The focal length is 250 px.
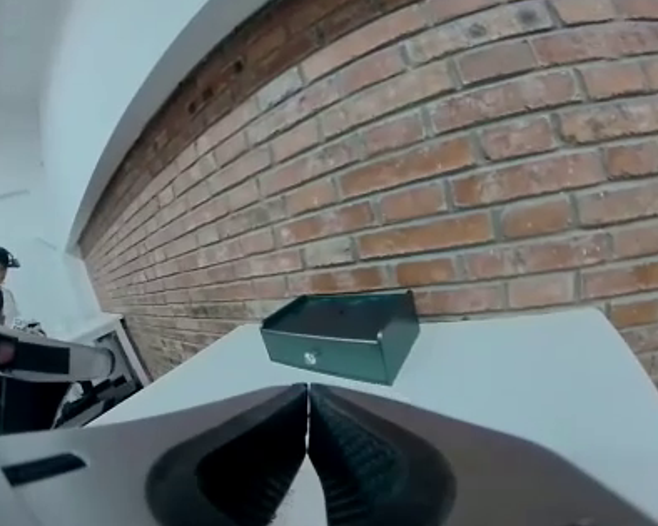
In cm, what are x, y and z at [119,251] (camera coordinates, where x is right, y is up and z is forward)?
(-113.4, 6.3, 111.5)

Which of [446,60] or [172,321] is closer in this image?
[446,60]

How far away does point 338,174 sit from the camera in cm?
44.7

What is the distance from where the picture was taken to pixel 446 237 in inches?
15.43

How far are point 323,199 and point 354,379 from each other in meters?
0.321

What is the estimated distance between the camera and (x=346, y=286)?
50.6 cm

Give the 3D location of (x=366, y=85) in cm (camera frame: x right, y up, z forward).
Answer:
(6.7, 29.8, 37.6)

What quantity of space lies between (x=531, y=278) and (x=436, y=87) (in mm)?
328

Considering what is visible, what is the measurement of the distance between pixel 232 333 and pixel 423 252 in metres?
0.526

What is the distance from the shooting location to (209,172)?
0.604 m

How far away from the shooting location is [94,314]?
1.800 meters

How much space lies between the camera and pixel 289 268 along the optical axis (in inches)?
22.15

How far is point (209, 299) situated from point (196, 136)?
50.4cm

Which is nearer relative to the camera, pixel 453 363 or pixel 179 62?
pixel 453 363

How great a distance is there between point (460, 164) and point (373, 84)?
195mm

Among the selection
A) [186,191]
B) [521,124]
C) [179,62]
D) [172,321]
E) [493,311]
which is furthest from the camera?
[172,321]

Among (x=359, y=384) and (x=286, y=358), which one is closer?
(x=359, y=384)

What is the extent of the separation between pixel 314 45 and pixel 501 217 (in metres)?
0.444

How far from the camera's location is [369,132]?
1.308 ft

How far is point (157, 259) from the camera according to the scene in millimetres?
888

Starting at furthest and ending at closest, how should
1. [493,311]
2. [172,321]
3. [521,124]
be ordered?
[172,321] → [493,311] → [521,124]

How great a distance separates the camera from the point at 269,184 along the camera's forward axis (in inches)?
20.60

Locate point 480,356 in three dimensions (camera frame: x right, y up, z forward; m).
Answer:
(0.210, -0.128, 0.314)
